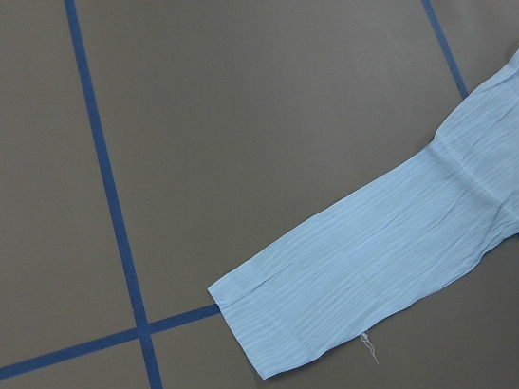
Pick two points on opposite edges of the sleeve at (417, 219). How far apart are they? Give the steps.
Real size ≈ 13.2 cm
Edge pixels: (383, 175), (461, 275)
Size in pixels = √((461 − 383)² + (275 − 175)²) = 127 px
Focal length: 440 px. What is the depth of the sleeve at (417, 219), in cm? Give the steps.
Depth = focal length × real size / size in pixels = 440 × 13.2 / 127 = 45.7 cm
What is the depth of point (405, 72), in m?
0.51
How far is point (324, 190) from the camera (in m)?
0.46
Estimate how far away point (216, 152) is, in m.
0.45
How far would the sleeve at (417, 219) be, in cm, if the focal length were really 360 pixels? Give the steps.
Depth = focal length × real size / size in pixels = 360 × 13.2 / 127 = 37.4 cm
